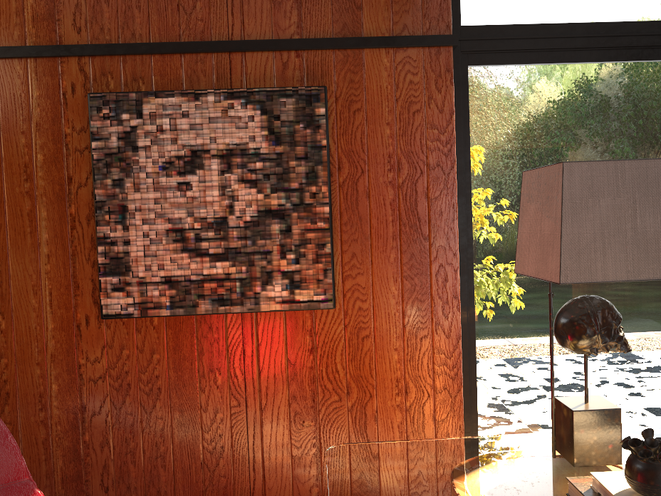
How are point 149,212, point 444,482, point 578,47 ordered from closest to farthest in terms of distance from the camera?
point 444,482
point 149,212
point 578,47

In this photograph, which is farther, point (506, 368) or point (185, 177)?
point (506, 368)

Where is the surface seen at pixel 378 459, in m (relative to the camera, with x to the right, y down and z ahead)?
(0.12, 0.55, 1.63)

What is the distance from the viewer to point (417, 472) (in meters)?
1.53

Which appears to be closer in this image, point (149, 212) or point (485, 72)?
point (149, 212)

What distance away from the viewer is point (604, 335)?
1508 millimetres

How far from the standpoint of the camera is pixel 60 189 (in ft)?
8.17

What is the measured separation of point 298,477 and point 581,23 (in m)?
2.19

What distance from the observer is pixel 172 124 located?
8.01 ft

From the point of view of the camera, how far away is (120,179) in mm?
2426

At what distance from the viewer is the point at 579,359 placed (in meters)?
2.67

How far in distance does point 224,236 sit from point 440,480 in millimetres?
1322

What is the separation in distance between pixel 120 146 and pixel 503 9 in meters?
1.63

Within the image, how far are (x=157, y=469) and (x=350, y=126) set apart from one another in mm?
1580

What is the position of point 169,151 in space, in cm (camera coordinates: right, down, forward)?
(-62, -37, 243)

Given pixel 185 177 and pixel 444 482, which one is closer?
pixel 444 482

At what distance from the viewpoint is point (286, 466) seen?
8.41 feet

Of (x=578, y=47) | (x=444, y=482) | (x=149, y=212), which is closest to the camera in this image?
(x=444, y=482)

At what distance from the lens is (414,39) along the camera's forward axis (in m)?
2.49

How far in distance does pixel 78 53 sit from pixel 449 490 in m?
2.07

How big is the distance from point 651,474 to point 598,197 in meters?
0.59

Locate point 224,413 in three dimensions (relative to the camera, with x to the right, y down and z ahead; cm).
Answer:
(-43, 67, 255)

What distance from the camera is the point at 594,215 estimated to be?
4.64ft
